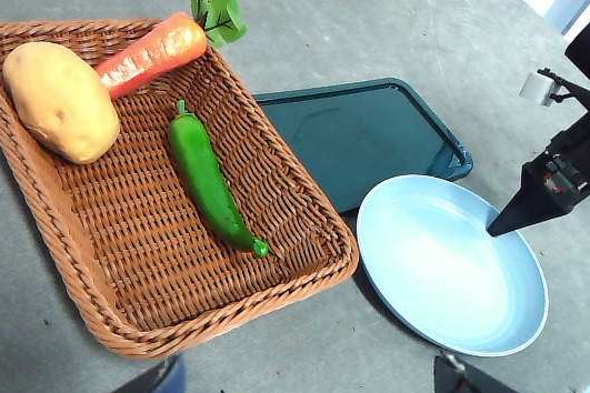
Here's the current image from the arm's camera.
After spinning the image half a turn, is the carrot on the right-hand side?
(A) no
(B) yes

(B) yes

If the gripper and the carrot were listed in the camera's left-to-right order, would the carrot come last?
(A) yes
(B) no

(B) no

Would the potato have to move leftward in the picture to reach its centre?
(A) yes
(B) no

(B) no

If things can only be pushed rightward in the camera's view, which of the pepper located at (212,180) or the potato should be pushed to widen the gap between them?
(A) the potato
(B) the pepper

(B) the pepper

After mirroring the image left-to-right, which would appear higher, the pepper located at (212,180) or the potato?
(A) the pepper
(B) the potato

(B) the potato

